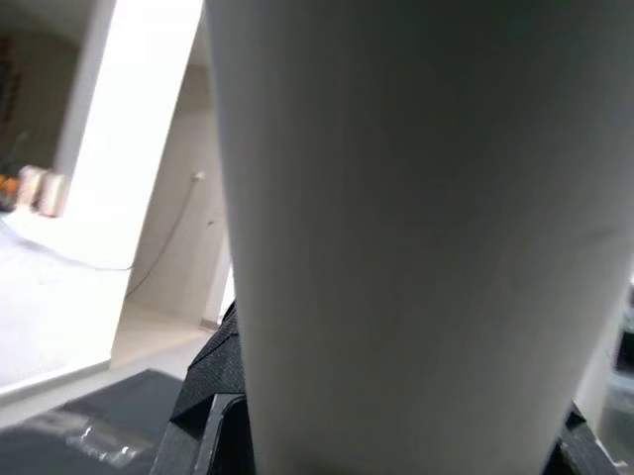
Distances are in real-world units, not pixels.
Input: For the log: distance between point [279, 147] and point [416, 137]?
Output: 1.5 cm.
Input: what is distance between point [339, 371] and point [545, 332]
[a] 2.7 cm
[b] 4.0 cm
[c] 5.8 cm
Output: [a] 2.7 cm
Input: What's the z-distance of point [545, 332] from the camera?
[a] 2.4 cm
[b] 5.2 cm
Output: [b] 5.2 cm
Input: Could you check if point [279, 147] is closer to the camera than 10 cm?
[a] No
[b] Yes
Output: [b] Yes
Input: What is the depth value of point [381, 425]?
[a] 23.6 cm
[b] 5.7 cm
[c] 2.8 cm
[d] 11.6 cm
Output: [b] 5.7 cm
